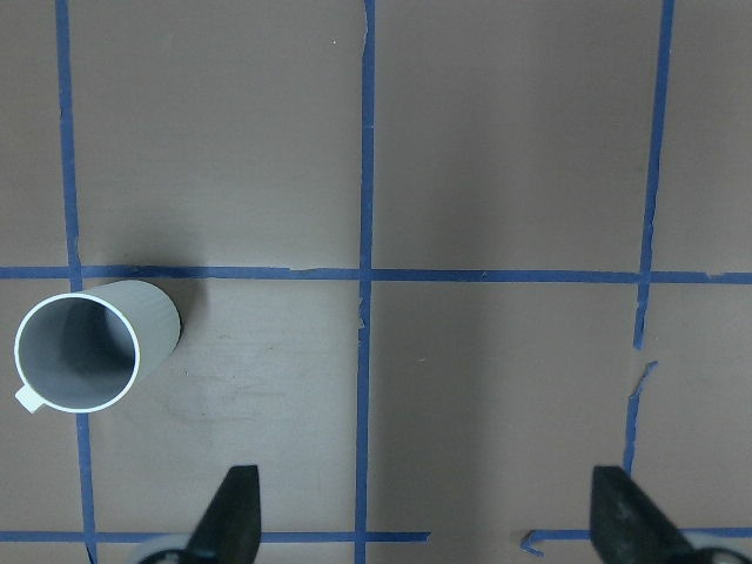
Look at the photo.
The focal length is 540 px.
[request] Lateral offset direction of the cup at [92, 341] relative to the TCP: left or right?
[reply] Left.
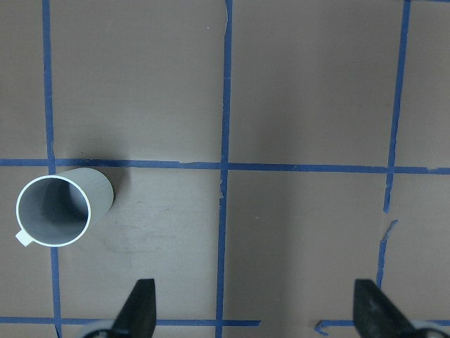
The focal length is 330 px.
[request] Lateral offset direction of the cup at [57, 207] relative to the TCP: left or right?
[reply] Left.
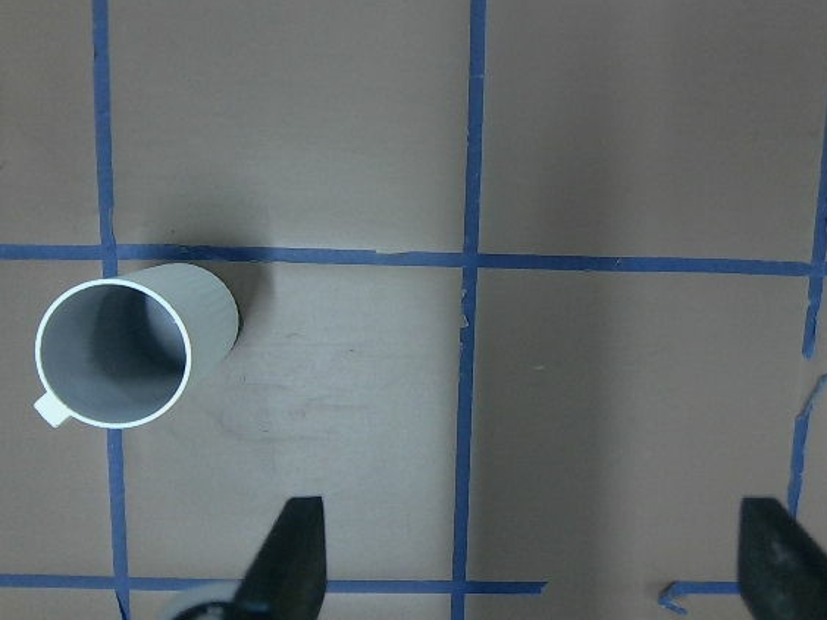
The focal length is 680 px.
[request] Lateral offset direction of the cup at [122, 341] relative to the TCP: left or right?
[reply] Left.
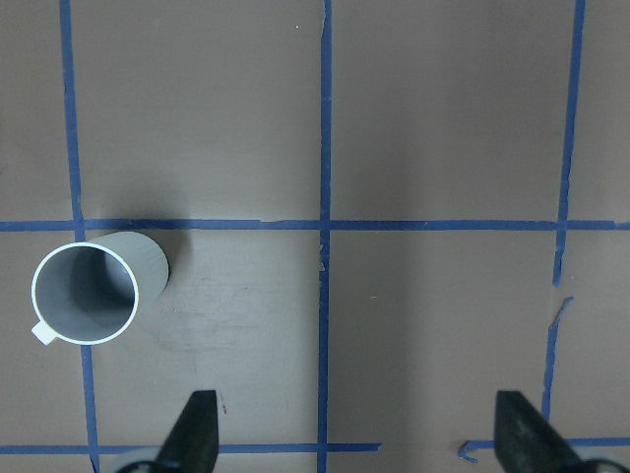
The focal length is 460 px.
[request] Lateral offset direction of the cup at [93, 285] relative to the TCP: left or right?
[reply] Left.
